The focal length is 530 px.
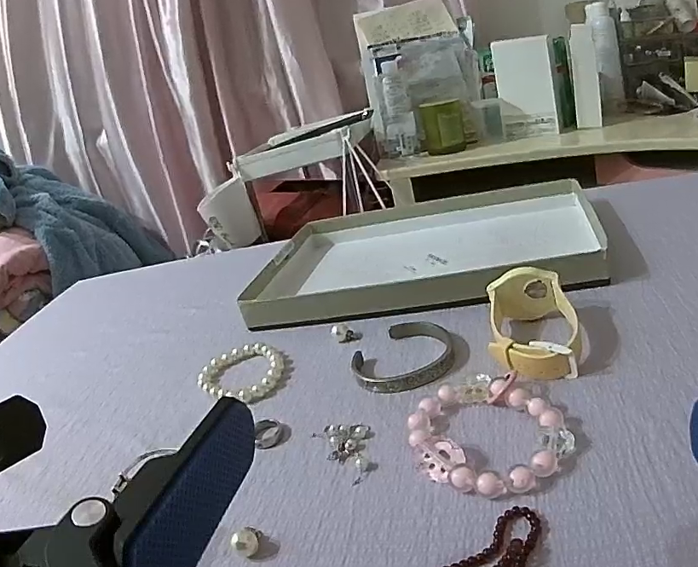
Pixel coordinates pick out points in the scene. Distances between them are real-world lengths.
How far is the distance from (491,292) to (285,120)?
1.042 meters

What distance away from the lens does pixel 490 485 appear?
0.212m

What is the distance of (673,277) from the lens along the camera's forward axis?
0.319 meters

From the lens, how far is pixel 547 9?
106.3 cm

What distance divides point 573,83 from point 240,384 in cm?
81.0

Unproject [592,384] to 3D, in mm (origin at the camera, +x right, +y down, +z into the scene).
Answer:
(127, 56, 256)

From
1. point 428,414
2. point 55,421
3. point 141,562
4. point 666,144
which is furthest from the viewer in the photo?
point 666,144

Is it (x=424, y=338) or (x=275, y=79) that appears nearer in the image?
(x=424, y=338)

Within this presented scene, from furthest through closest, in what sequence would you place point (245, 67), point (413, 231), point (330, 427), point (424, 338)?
point (245, 67) → point (413, 231) → point (424, 338) → point (330, 427)

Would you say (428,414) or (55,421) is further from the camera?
(55,421)

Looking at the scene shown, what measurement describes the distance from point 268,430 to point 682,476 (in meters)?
0.225

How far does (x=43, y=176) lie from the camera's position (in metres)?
1.238

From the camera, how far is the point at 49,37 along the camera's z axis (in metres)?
1.234

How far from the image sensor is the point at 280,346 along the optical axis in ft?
1.320

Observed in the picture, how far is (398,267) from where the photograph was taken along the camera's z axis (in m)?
0.473

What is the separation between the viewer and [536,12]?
42.23 inches

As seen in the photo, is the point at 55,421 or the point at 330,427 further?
the point at 55,421

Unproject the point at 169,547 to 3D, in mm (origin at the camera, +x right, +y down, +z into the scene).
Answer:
(-33, 44, 79)

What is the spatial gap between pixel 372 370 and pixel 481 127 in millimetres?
705

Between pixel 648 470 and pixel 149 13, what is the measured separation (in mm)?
1361

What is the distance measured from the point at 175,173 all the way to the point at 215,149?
0.134 m

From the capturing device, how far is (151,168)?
132.0cm

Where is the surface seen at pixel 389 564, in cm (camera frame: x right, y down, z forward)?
(1.1, 11.7, 19.7)
